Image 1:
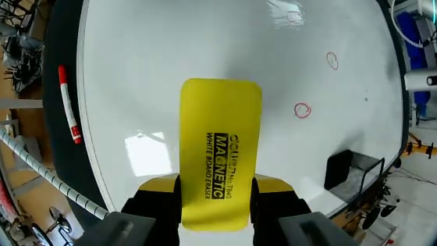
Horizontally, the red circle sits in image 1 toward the right.
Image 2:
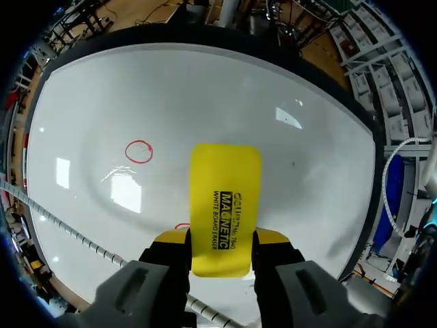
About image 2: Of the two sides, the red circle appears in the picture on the left.
